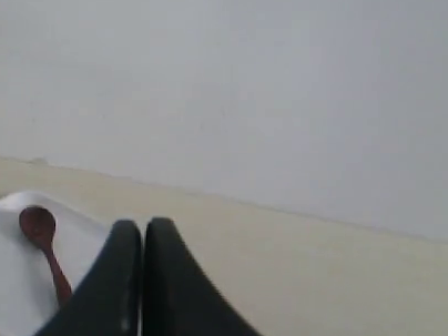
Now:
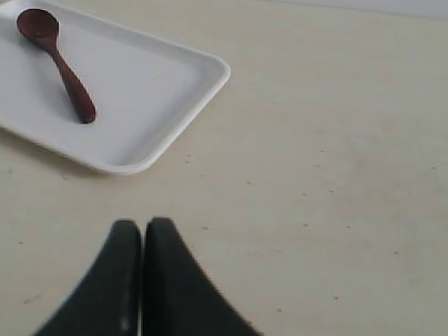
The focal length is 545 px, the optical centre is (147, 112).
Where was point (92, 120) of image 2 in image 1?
hidden
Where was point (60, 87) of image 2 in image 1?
[51, 290]
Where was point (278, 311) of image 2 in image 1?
out of view
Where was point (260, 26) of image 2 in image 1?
[236, 231]
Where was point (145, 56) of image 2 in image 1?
hidden
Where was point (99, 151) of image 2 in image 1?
out of view
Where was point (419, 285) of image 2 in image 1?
out of view
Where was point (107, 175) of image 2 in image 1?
out of view
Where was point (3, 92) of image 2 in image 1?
out of view
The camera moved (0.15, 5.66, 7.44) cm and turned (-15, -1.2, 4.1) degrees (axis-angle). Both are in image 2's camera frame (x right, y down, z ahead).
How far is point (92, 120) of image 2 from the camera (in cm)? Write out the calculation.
Same point in image 1: hidden, so can't triangulate
Depth by eye: about 44.3 cm
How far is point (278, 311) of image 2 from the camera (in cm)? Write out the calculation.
Same point in image 1: out of view, so can't triangulate
Depth by eye: about 31.2 cm
